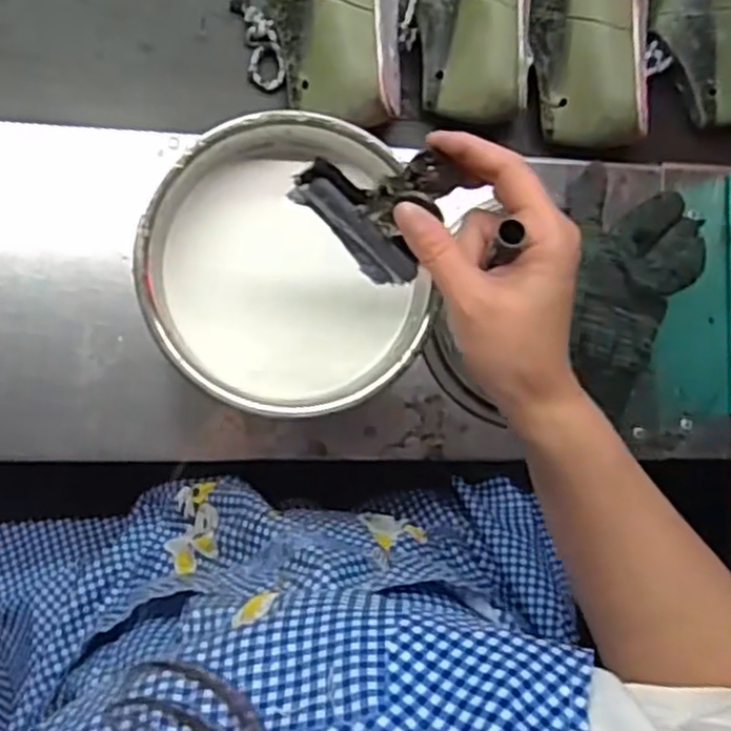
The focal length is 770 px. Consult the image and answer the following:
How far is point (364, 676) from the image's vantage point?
0.927 ft

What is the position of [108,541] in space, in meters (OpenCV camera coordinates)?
(-0.187, 0.128, 0.571)

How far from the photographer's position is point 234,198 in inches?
18.63

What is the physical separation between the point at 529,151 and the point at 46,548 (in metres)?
0.48

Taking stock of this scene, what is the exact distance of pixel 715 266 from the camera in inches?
23.68

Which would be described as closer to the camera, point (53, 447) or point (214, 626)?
point (214, 626)

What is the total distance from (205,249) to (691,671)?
1.145ft

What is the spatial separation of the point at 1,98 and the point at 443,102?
12.50 inches

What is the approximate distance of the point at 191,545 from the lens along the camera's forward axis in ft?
1.65

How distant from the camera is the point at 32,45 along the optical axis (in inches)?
21.95

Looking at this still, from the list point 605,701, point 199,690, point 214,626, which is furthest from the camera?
point 214,626

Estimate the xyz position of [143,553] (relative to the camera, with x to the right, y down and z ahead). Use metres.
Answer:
(-0.153, 0.130, 0.542)

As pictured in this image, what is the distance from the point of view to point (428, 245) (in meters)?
0.35

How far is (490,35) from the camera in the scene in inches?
21.22

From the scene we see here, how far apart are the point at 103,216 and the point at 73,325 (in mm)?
80

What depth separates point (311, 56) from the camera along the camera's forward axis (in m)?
0.54

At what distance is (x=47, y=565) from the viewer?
1.906 feet

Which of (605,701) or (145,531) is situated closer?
(605,701)

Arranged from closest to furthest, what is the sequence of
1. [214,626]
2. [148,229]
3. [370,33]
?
1. [214,626]
2. [148,229]
3. [370,33]

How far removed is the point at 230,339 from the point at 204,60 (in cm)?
23.6

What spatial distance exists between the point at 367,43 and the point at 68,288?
0.861 ft

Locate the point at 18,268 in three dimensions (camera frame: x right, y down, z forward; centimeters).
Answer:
(-23.4, -6.6, 52.4)
